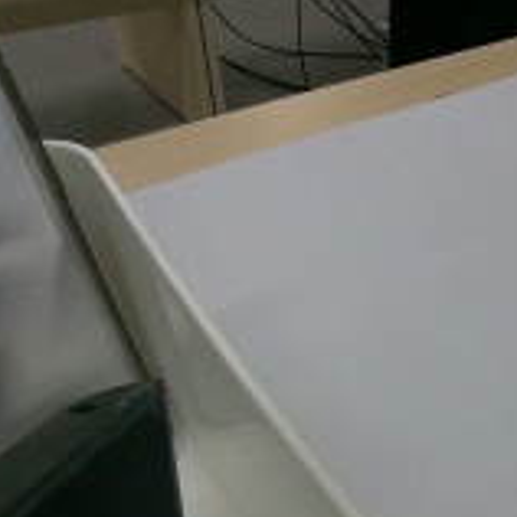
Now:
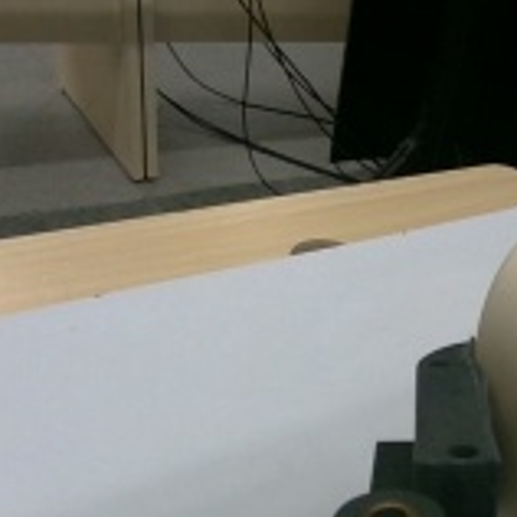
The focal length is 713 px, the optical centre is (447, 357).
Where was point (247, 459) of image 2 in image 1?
[458, 231]
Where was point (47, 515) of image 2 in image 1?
[326, 274]
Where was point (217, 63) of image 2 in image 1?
[260, 18]
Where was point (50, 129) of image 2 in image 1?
[123, 104]
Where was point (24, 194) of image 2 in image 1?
hidden
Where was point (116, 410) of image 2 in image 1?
[346, 210]
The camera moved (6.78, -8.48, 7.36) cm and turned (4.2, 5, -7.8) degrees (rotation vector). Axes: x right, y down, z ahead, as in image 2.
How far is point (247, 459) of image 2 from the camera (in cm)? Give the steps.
In image 1: (458, 231)
Lens distortion: small
Without the rotation = (458, 231) rotated by (-4.2, -5, 7.8) degrees = (409, 282)
Disparity in y = 282 - 459 = -177 px
Pixels from centre = 282 - 357 = -75 px
Depth = (focal length · move down - pixels from centre · move ahead) / disparity = (713 · (-8.48) - (-75) · 7.36) / (-177) = (-6046.24 - (-552)) / (-177) = -5494.24 / (-177) = 31.0 cm
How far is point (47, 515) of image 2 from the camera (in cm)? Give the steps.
In image 1: (326, 274)
Lens distortion: small
Without the rotation = (326, 274) rotated by (-4.2, -5, 7.8) degrees = (271, 305)
Disparity in x = 271 - 47 = 224 px
Pixels from centre = 271 - 447 = -176 px
Depth = (focal length · move right - pixels from centre · move ahead) / disparity = (713 · 6.78 - (-176) · 7.36) / 224 = (4834.14 - (-1295.36)) / 224 = 6129.5 / 224 = 27.4 cm
